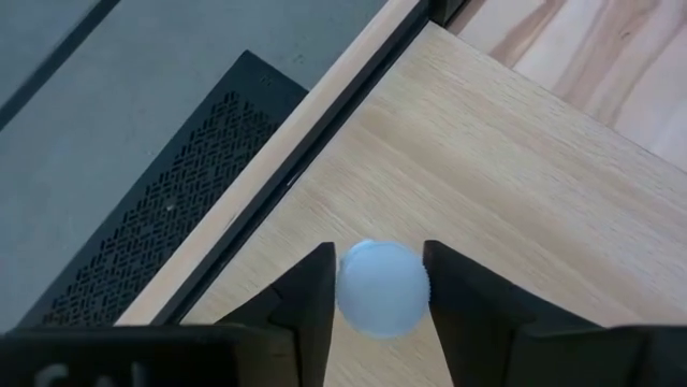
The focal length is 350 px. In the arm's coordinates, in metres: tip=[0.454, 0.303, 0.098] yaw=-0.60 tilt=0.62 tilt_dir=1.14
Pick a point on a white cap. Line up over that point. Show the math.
White cap: at (383, 289)
Going straight down, the gripper lands at: (379, 257)
Error right in the picture ≈ 0.002 m
Error up in the picture ≈ -0.010 m
Picture right, in the arm's axes = (cos(yaw), sin(yaw)) = (cos(-0.60), sin(-0.60)) = (0.825, -0.565)
Picture up, in the arm's axes = (-sin(yaw), cos(yaw)) = (0.565, 0.825)
Move = error right × picture right + error up × picture up = 0.002 × (0.825, -0.565) + (-0.010) × (0.565, 0.825) = (-0.004, -0.009) m
Goal = tip + move = (0.454, 0.303) + (-0.004, -0.009) = (0.450, 0.294) m
Length of the move = √((-0.004)² + (-0.009)²) = 0.010 m
Already lined up (within 0.02 m)? 0.010 < 0.02, so yes
